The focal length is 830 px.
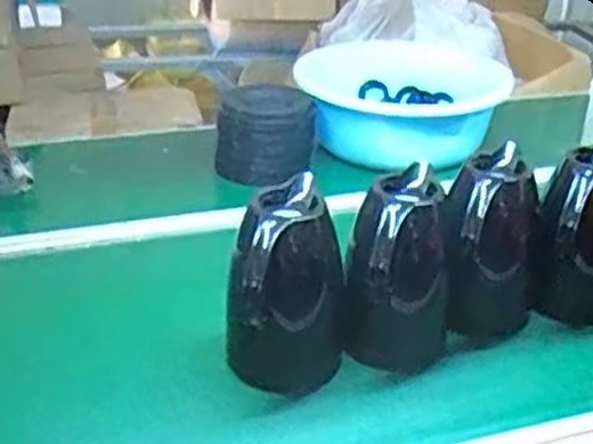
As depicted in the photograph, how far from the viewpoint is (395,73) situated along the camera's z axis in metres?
1.610

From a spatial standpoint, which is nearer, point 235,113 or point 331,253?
point 331,253

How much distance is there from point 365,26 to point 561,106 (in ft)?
2.967

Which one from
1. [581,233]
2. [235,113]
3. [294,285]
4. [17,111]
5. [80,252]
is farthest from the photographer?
[17,111]

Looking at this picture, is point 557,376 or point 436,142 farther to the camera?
point 436,142

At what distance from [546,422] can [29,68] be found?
61.52 inches

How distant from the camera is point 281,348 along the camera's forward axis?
0.888 m

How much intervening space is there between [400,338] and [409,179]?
179mm

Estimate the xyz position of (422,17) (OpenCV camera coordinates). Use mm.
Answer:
(324, -526, 2123)

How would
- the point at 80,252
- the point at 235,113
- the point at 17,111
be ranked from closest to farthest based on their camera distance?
the point at 80,252 < the point at 235,113 < the point at 17,111

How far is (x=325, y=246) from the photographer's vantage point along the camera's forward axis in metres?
0.859

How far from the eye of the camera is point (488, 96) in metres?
1.570

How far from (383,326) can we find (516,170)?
250mm

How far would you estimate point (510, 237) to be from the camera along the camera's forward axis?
969 millimetres

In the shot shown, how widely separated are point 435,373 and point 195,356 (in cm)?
27.2

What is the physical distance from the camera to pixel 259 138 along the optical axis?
135.2cm

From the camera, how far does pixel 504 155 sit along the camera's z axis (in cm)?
98.6

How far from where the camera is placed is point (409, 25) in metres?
2.156

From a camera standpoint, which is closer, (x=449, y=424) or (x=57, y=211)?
(x=449, y=424)

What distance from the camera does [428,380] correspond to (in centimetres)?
93.0

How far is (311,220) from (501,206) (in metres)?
0.249

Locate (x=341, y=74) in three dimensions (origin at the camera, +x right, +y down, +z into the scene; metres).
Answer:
(0.085, -0.279, 1.559)

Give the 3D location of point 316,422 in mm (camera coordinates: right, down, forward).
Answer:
(21, 207, 850)
